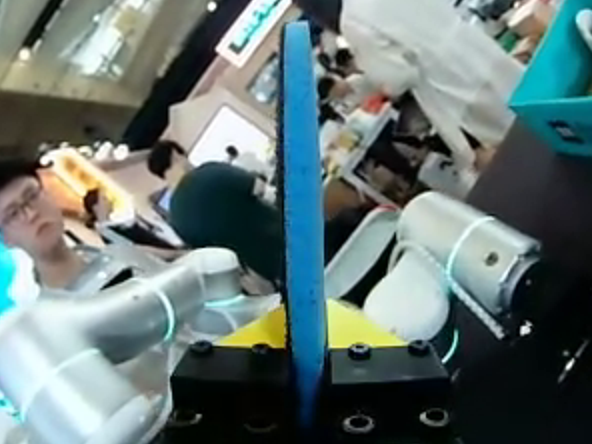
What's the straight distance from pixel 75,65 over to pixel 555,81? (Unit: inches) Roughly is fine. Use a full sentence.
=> The real-world distance between pixel 75,65 and pixel 555,81 is approximately 270in.
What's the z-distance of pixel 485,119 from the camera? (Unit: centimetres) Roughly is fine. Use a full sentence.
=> Along the camera's viewing axis, pixel 485,119 is 136cm out.
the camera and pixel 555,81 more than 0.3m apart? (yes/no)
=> yes
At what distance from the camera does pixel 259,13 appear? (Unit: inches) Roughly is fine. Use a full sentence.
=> From where the picture was taken, pixel 259,13 is about 258in away.
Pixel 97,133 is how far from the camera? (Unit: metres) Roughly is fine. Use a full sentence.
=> Along the camera's viewing axis, pixel 97,133 is 6.97m out.
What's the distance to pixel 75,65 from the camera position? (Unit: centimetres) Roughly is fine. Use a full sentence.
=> In camera coordinates, pixel 75,65 has a depth of 574cm.
